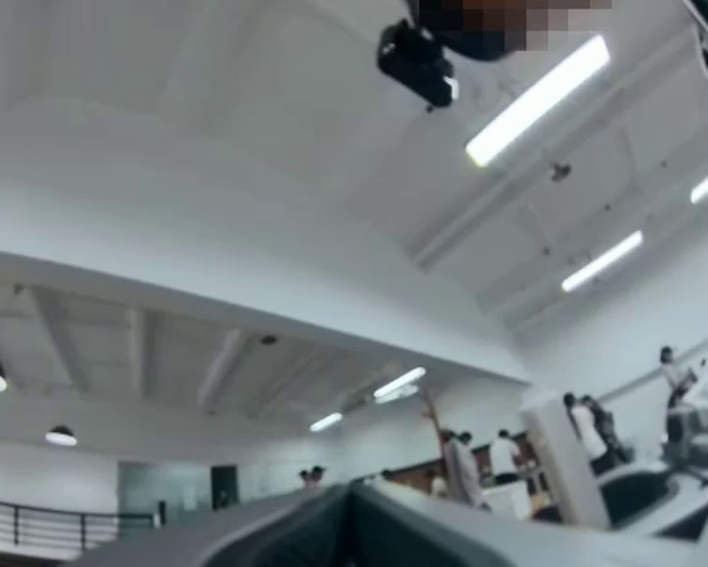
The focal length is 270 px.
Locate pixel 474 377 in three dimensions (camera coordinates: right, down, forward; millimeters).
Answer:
(1436, 1051, 2937)

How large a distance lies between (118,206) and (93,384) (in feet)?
17.638

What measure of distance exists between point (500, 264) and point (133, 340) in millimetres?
5574

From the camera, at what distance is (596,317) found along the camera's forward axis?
378.5cm

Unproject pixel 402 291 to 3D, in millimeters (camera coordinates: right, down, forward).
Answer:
(461, 72, 2630)

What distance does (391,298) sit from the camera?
7.872 ft

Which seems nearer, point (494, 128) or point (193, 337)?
point (494, 128)

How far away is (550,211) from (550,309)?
2080mm

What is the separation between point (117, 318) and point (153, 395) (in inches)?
107.37

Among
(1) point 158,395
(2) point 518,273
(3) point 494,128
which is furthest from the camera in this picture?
(1) point 158,395

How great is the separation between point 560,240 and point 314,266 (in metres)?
3.548

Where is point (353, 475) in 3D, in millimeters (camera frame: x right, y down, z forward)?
(5, 4716, 5695)

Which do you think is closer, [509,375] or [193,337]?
[509,375]

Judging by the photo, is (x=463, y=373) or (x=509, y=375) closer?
(x=463, y=373)

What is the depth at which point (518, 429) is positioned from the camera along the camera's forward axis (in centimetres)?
406.3

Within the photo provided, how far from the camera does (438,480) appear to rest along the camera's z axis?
4152 millimetres

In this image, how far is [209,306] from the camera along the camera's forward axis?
4.290ft

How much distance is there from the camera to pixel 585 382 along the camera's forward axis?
11.542ft

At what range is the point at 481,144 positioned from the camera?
1678 millimetres

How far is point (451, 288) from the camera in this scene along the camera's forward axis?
3.665 m

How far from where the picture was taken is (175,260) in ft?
4.210

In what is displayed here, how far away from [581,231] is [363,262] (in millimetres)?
3172

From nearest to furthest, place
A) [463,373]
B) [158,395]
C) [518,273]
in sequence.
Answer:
[463,373]
[518,273]
[158,395]
